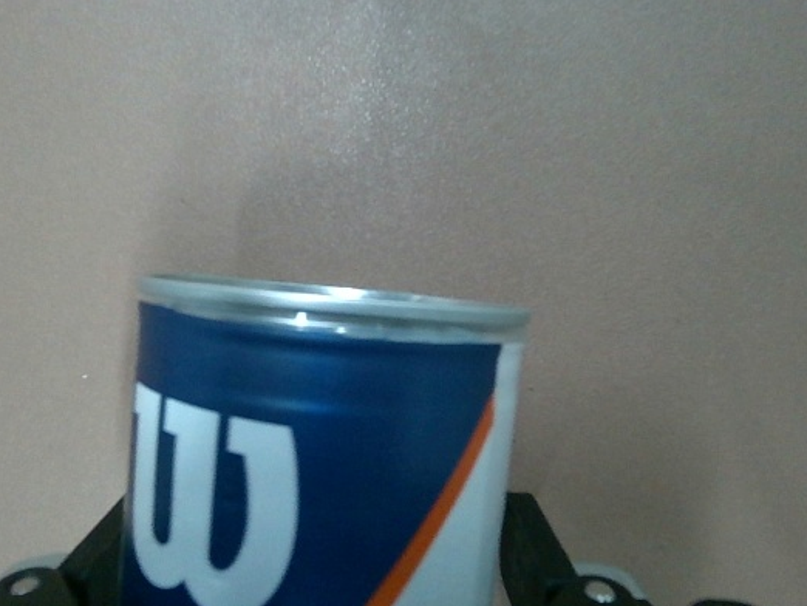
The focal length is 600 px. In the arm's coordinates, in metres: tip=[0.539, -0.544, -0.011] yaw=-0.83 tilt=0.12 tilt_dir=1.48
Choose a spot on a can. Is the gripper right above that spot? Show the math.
Can: at (320, 467)
Spot straight below the gripper: (332, 528)
Error right in the picture ≈ 0.010 m
Error up in the picture ≈ 0.038 m
Picture right, in the arm's axes = (cos(yaw), sin(yaw)) = (cos(-0.83), sin(-0.83)) = (0.675, -0.738)
Picture up, in the arm's axes = (-sin(yaw), cos(yaw)) = (0.738, 0.675)
Move = error right * picture right + error up * picture up = 0.010 * (0.675, -0.738) + 0.038 * (0.738, 0.675) = (0.035, 0.018) m
Target = tip + move = (0.539, -0.544) + (0.035, 0.018) = (0.574, -0.526) m
Distance to move = sqrt(0.035^2 + 0.018^2) = 0.039 m
Lined up (within 0.02 m)? 0.039 >= 0.02, so no
